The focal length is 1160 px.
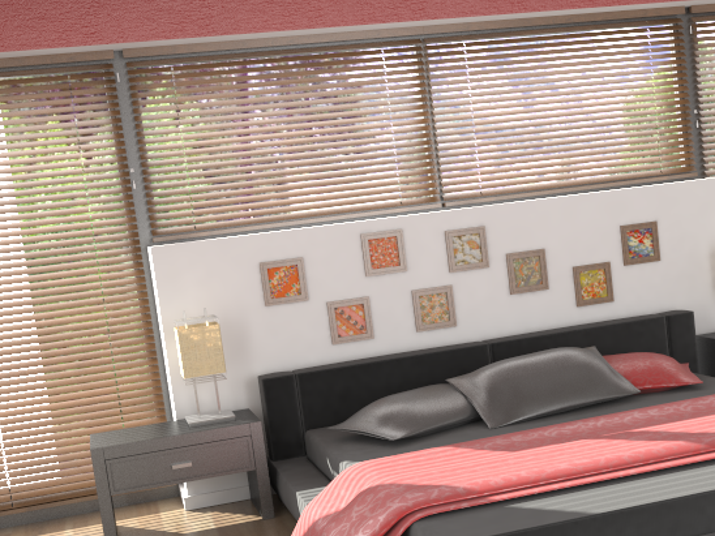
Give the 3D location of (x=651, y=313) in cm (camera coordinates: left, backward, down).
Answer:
(-148, -576, 23)

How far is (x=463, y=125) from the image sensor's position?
19.0 feet

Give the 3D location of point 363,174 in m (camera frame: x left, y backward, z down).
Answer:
(-0.03, -5.76, -0.46)

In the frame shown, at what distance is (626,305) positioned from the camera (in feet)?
18.8

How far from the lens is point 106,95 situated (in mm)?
5444

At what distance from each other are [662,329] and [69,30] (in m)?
3.06

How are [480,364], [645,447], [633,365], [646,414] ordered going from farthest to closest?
[480,364] → [633,365] → [646,414] → [645,447]

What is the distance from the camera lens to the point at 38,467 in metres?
5.40

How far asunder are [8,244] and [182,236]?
2.51ft

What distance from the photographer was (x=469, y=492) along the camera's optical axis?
3.52m

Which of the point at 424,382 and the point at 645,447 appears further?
the point at 424,382

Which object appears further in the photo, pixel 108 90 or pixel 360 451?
pixel 108 90

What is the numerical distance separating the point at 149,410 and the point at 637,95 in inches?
117

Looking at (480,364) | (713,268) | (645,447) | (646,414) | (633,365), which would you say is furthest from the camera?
(713,268)

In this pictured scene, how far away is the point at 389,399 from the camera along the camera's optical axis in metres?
4.81

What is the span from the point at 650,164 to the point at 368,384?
200 cm

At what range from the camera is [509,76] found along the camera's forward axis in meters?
5.86

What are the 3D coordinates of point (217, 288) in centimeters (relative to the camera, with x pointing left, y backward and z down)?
(63, -528, 10)

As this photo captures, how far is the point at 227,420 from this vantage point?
4.99 m

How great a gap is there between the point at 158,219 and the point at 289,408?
1093mm

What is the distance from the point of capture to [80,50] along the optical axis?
533 centimetres

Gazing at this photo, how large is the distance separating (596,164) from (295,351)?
189cm

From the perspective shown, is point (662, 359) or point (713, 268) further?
point (713, 268)
